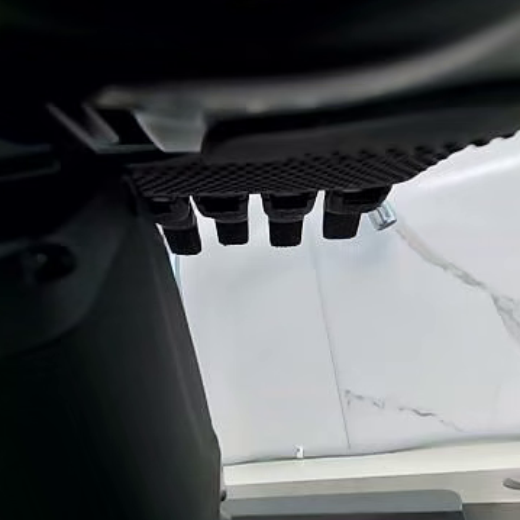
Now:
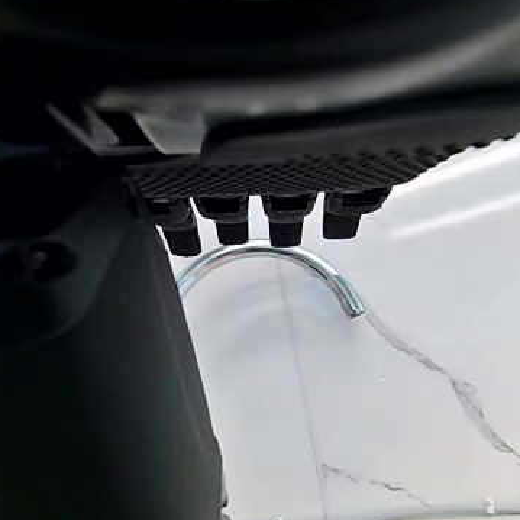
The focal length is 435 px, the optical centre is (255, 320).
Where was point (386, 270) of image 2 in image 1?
[421, 175]
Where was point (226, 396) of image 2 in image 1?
[243, 321]
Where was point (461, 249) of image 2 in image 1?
[509, 147]
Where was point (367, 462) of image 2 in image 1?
[395, 387]
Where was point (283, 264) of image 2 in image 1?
hidden
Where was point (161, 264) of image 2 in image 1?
on the gripper
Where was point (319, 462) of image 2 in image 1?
[342, 390]
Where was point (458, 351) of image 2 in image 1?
[502, 263]
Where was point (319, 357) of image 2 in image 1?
[344, 276]
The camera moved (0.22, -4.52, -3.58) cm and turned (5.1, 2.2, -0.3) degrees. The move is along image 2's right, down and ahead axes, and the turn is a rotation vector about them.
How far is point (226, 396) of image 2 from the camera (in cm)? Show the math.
In image 1: (243, 321)
Lens distortion: small
With the camera's turn undone = (243, 321) rotated by (-5.1, -2.2, 0.3) degrees = (226, 360)
Disparity in y = 360 − 396 = -36 px
Pixels from centre = 360 − 320 = 40 px
Depth = (focal length × move down − pixels from centre × move ahead) / disparity = (435 × (-4.52) − 40 × (-3.58)) / (-36) = (-1966.2 − (-143.2)) / (-36) = -1823 / (-36) = 50.6 cm
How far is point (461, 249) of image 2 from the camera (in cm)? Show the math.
In image 1: (509, 147)
Lens distortion: small
With the camera's turn undone = (509, 147) rotated by (-5.1, -2.2, 0.3) degrees = (481, 195)
Disparity in y = 195 − 249 = -54 px
Pixels from centre = 195 − 320 = -125 px
Depth = (focal length × move down − pixels from centre × move ahead) / disparity = (435 × (-4.52) − (-125) × (-3.58)) / (-54) = (-1966.2 − 447.5) / (-54) = -2413.7 / (-54) = 44.7 cm
